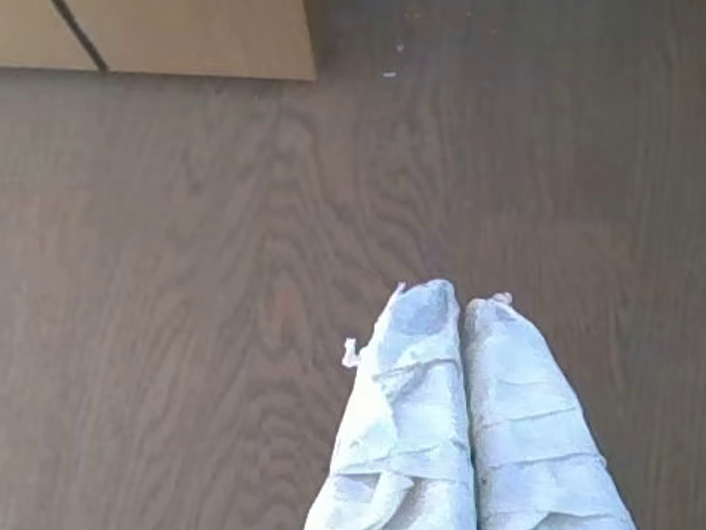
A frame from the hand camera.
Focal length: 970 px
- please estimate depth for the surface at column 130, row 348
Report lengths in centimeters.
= 69.8
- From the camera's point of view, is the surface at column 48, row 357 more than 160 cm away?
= No.
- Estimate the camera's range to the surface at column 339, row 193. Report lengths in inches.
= 28.4
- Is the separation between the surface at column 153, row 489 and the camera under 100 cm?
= Yes.
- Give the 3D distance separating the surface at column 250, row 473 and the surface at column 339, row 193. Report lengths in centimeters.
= 21.5
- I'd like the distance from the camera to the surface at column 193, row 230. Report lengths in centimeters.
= 71.9
